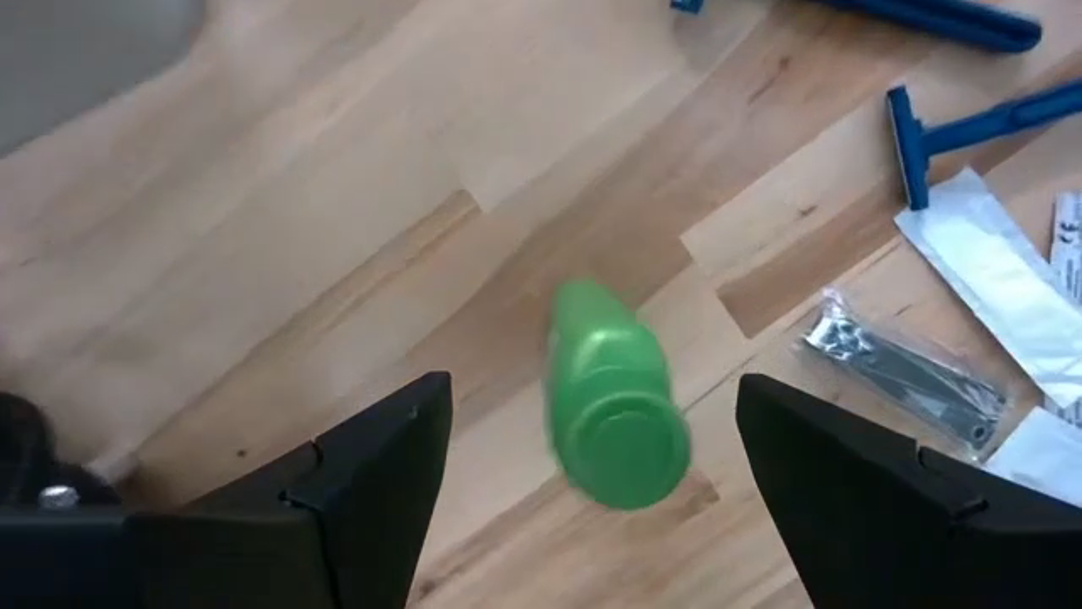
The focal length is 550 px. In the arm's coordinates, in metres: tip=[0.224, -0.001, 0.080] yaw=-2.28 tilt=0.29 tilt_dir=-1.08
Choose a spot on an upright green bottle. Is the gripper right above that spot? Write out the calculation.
Upright green bottle: pixel (614, 406)
Going straight down, the gripper lands at: (595, 404)
Gap right in the image ≈ -0.001 m
Gap up in the image ≈ 0.004 m
Image right, in the arm's axes = (cos(yaw), sin(yaw)) = (cos(-2.28), sin(-2.28)) = (-0.651, -0.759)
Image up, in the arm's axes = (-sin(yaw), cos(yaw)) = (0.759, -0.651)
Move = gap right × image right + gap up × image up = -0.001 × (-0.651, -0.759) + 0.004 × (0.759, -0.651) = (0.004, -0.002) m
Goal = tip + move = (0.224, -0.001) + (0.004, -0.002) = (0.228, -0.003) m
Distance to move = √(0.004² + (-0.002)²) = 0.004 m
Lined up (within 0.02 m)? 0.004 < 0.02, so yes
